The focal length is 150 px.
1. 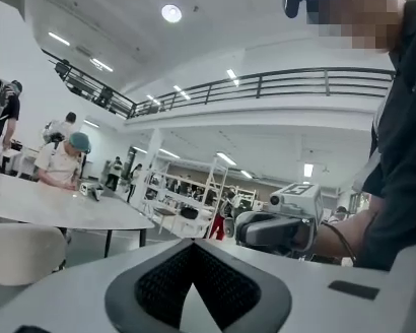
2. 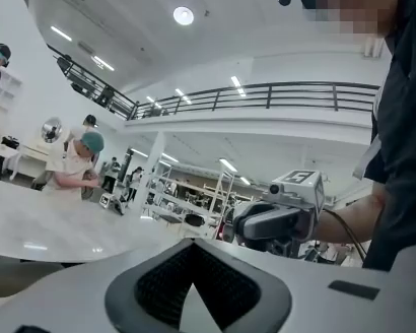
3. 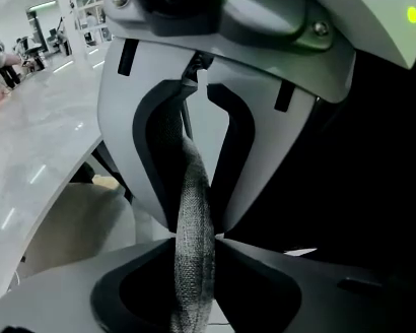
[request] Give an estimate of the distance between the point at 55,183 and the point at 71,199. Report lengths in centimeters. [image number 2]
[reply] roughly 27.5 centimeters
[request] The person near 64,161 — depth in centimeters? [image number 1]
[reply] 106.9 centimeters or so.
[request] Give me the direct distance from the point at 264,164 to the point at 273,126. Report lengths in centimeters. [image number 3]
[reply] I get 2.2 centimeters.
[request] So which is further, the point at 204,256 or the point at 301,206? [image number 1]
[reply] The point at 301,206.
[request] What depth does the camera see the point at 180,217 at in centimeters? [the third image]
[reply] It's about 7.9 centimeters away.
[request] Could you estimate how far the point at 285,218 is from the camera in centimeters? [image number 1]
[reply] 22.2 centimeters.
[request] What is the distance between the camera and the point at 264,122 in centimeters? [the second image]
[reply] That's 260.6 centimeters.
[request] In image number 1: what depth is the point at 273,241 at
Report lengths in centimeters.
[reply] Maybe 19.2 centimeters.
